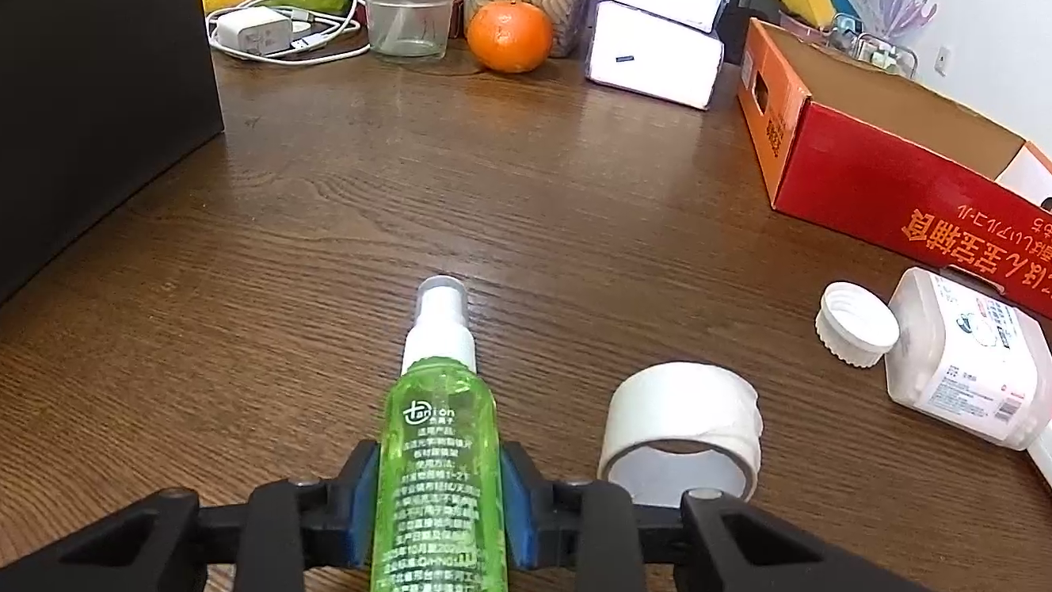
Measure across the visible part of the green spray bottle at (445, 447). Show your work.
Real size ≈ 2.6 cm
Edge pixels: (380, 447), (500, 447)
Apparent size = 500 - 380 = 120 px
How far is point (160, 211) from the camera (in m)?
0.270
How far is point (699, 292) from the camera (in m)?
0.242
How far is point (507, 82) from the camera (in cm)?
41.2
